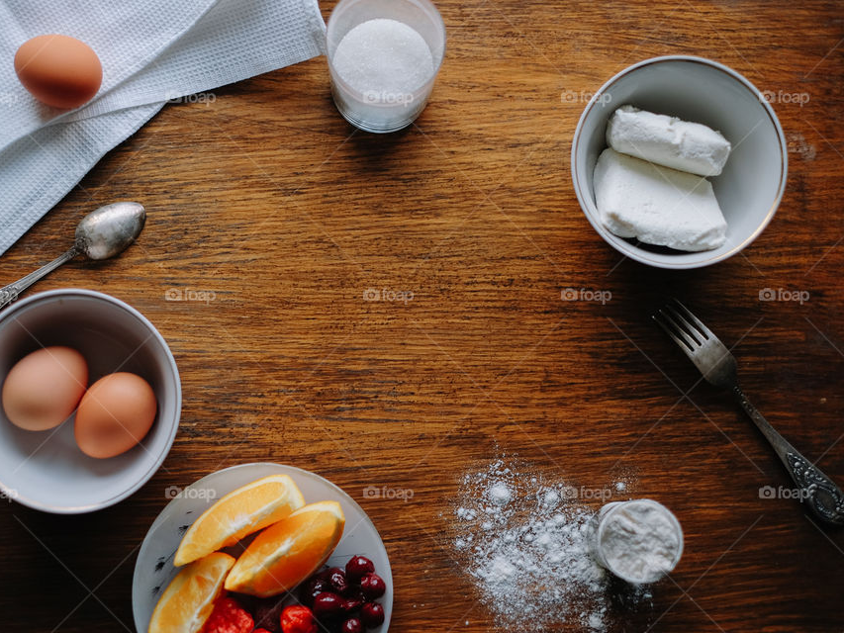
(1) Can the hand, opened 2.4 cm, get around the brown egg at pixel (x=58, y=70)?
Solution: no
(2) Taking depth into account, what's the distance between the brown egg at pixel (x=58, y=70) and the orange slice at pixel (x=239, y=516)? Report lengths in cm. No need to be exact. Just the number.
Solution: 29
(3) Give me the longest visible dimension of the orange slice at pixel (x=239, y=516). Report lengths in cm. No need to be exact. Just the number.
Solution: 8
